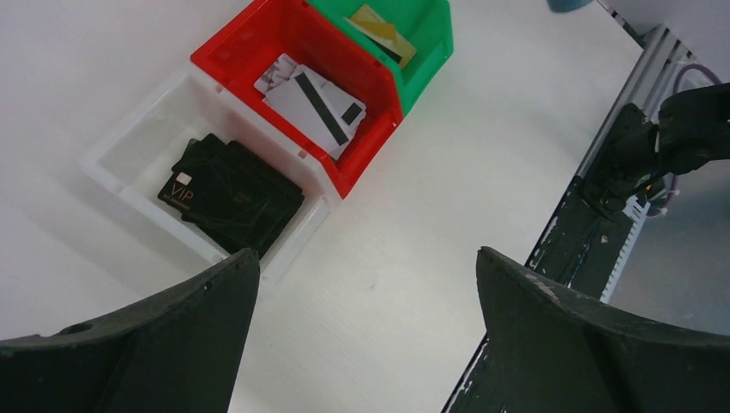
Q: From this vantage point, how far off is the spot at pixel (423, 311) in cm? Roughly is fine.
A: 41 centimeters
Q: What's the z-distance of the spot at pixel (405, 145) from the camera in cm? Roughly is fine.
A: 45 centimeters
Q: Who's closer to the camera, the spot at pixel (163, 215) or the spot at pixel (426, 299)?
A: the spot at pixel (163, 215)
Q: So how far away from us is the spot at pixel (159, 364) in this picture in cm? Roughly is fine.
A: 8 centimeters
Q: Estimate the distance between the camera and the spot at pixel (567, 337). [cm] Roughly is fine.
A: 8 centimeters
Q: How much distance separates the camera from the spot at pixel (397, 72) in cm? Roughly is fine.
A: 37 centimeters
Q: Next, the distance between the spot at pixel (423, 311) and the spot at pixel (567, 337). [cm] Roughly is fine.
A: 34 centimeters
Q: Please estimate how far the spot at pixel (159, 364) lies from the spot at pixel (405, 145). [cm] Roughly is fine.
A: 39 centimeters
